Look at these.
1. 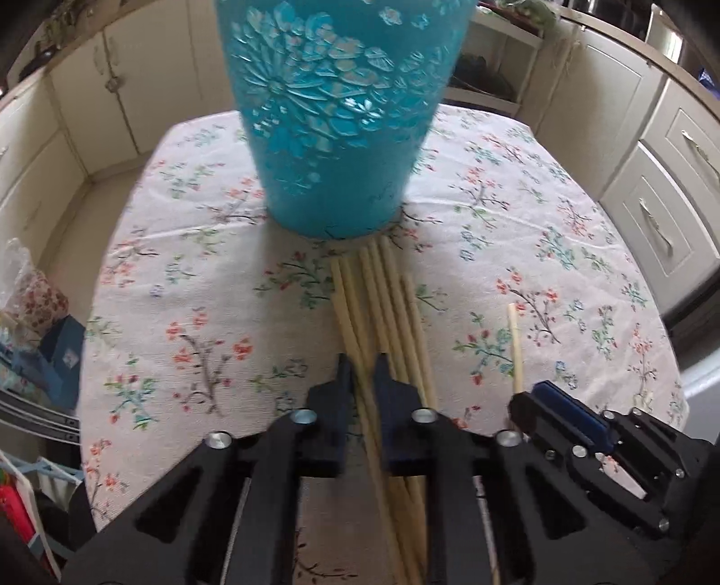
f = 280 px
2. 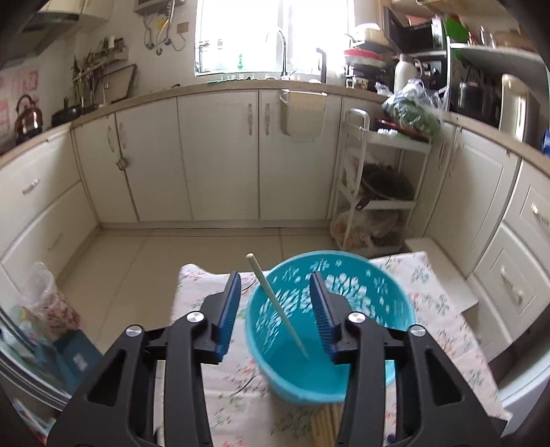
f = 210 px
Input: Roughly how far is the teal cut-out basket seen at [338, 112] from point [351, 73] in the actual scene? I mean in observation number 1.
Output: Approx. 1.8 centimetres.
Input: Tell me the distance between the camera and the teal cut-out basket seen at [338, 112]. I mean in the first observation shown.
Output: Approx. 9.2 centimetres.
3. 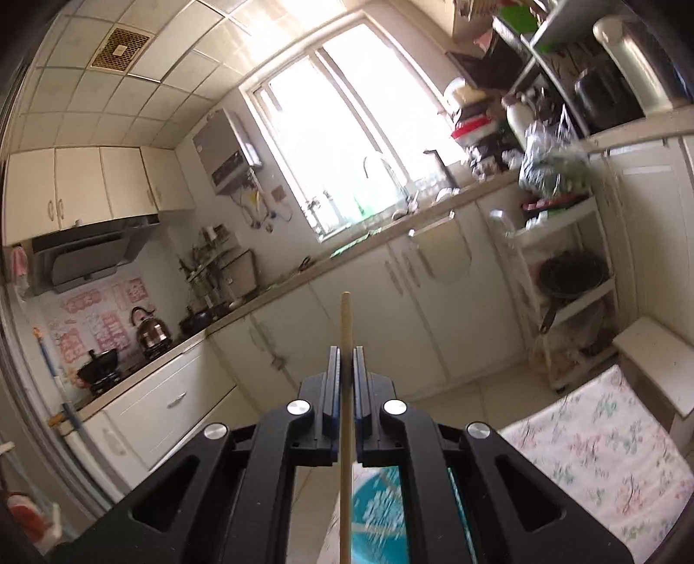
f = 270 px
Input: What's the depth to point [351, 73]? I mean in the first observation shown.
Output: Approx. 7.6 centimetres.
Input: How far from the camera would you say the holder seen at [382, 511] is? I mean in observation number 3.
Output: Approx. 19.2 centimetres.
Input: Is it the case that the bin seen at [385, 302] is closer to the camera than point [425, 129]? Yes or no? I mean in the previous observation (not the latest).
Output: Yes.
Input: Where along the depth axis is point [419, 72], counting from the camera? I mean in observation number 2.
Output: Approx. 66.1 centimetres.
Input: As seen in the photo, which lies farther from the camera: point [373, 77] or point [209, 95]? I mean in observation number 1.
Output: Point [209, 95].
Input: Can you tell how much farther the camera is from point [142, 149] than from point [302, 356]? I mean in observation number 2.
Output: Approx. 62.1 centimetres.
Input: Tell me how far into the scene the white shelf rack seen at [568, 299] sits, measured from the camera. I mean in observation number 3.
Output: Approx. 62.5 centimetres.
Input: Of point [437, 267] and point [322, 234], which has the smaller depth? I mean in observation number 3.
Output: Point [437, 267].
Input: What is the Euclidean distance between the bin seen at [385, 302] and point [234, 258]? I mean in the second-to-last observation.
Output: Approx. 88.2 centimetres.
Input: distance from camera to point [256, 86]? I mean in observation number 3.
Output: Approx. 148.3 centimetres.
